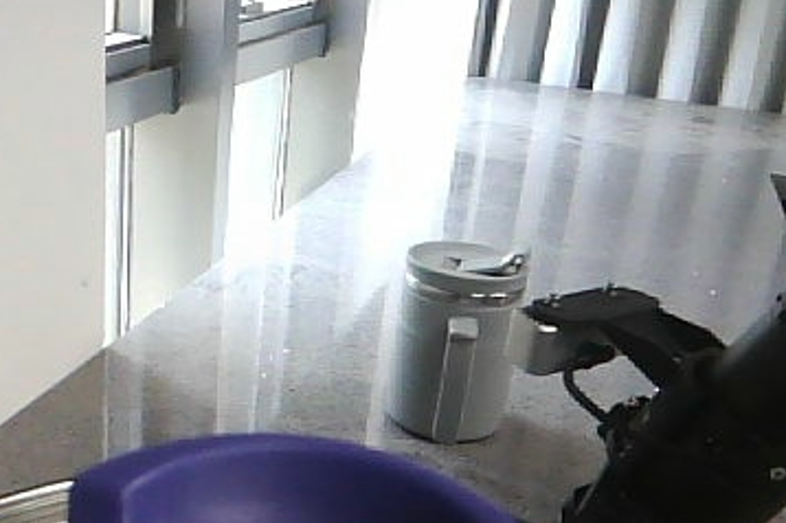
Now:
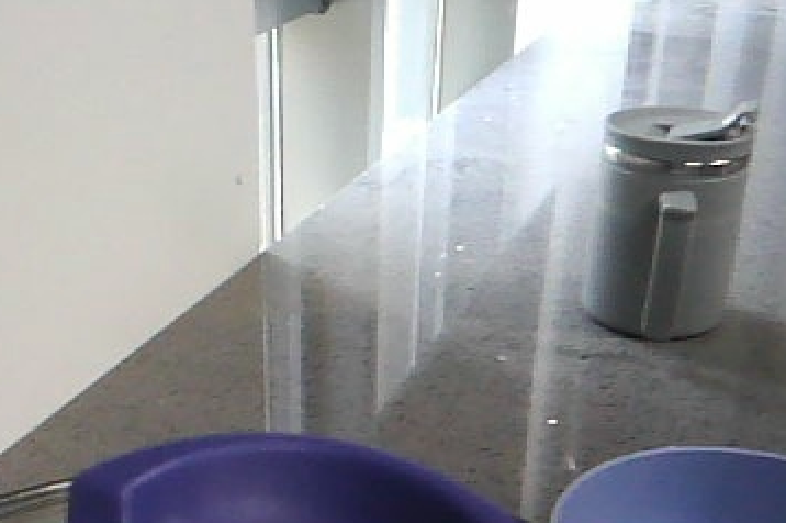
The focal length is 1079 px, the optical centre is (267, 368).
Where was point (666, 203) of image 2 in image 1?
[453, 328]
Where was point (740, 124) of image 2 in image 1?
[517, 262]
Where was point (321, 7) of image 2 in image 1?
[171, 108]
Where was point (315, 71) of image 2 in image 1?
[165, 165]
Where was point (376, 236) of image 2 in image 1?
[212, 336]
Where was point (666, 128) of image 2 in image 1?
[457, 261]
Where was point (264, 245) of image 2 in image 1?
[107, 340]
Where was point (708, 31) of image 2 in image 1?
[521, 155]
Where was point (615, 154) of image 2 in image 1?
[414, 283]
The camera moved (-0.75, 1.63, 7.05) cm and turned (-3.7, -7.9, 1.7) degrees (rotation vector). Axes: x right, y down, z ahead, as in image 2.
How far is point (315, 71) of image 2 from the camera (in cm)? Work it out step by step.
In image 1: (165, 165)
Lens distortion: small
With the camera's turn undone = (165, 165) rotated by (3.7, 7.9, -1.7) degrees = (307, 94)
Parallax in y = 94 - 71 = 23 px
Pixels from centre = 94 - 368 = -274 px
Depth = (focal length × move down - pixels from centre × move ahead) / parallax = (1079 × 1.63 - (-274) × 7.05) / 23 = (1758.77 - (-1931.7)) / 23 = 3690.47 / 23 = 160.5 cm
